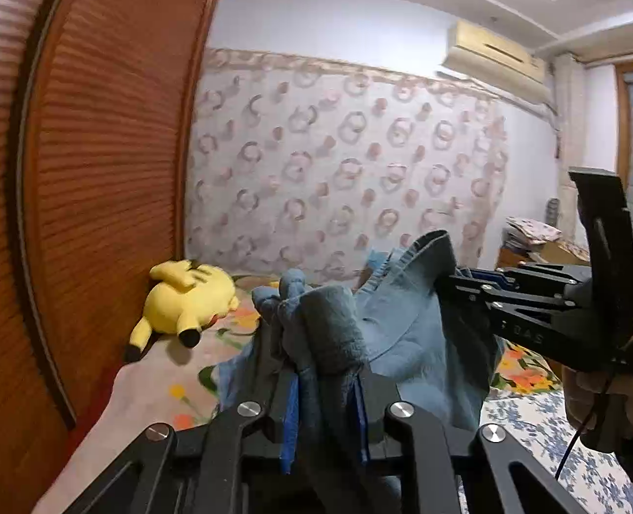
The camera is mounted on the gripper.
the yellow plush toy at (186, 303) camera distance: 81 centimeters
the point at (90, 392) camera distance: 53 centimeters
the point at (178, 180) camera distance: 101 centimeters
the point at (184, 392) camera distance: 61 centimeters
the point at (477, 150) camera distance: 186 centimeters
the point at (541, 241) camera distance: 164 centimeters
